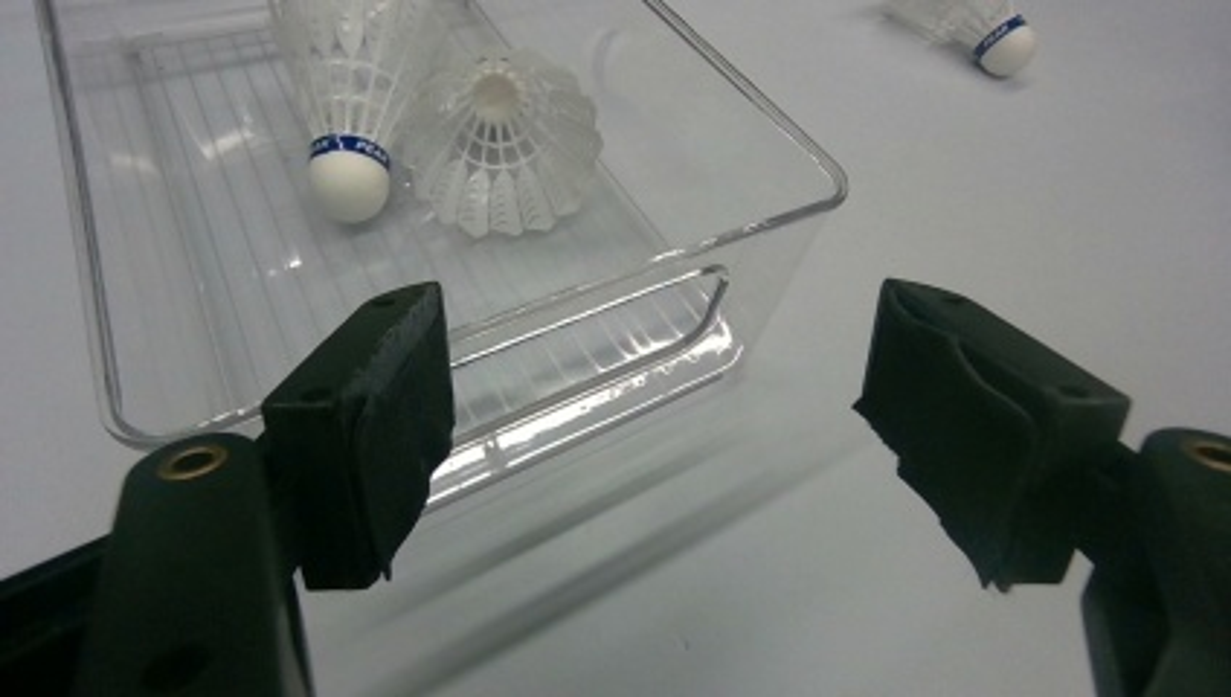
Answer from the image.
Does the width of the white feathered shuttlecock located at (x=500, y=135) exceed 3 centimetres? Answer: Yes
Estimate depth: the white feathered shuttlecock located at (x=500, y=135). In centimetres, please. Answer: It's roughly 24.5 centimetres from the lens.
